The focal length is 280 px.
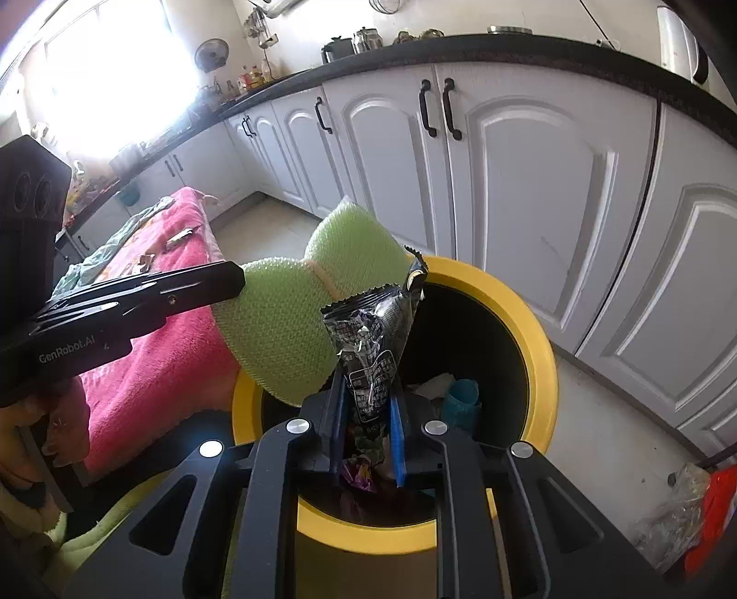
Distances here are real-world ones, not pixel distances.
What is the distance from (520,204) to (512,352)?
0.36 meters

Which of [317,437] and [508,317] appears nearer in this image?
[317,437]

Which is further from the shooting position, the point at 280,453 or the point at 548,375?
the point at 548,375

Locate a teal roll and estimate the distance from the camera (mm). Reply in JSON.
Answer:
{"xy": [463, 396], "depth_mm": 337}

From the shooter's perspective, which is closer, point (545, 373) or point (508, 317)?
point (545, 373)

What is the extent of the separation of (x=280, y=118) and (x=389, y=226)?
0.64m

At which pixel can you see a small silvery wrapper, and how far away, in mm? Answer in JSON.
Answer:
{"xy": [180, 236], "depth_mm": 371}

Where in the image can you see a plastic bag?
(672,516)

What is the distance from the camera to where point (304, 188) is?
1185 millimetres

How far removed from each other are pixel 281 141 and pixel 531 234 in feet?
3.45

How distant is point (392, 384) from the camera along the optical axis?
104mm

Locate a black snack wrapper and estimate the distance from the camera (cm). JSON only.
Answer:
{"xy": [373, 341], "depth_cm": 10.5}

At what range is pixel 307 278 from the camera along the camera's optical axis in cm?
14.6

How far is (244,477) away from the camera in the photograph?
0.210 ft

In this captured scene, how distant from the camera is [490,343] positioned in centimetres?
26.4

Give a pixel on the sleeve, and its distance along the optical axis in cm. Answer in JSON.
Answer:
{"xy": [295, 332], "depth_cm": 13.9}

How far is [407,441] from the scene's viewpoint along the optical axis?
76 millimetres

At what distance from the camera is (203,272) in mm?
120

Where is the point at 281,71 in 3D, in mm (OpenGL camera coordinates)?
(-623, 1697, -1485)

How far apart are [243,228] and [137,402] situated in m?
1.65

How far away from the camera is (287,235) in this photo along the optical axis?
1.41 m

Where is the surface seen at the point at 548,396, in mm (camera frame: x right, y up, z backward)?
(129, -66, -161)
